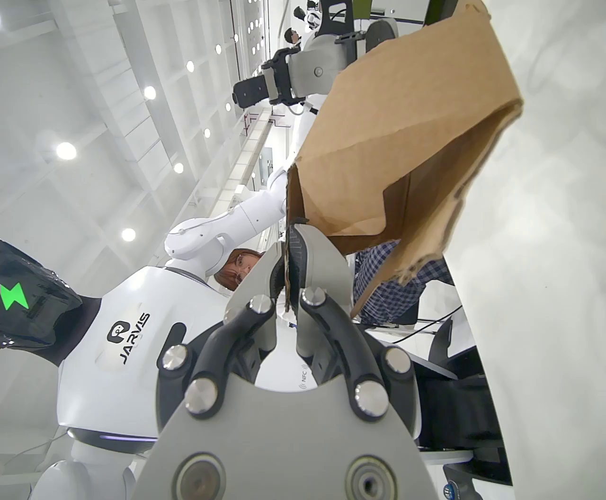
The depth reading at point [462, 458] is 518 mm.
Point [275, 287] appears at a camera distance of 103 mm.
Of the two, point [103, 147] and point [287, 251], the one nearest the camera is point [287, 251].
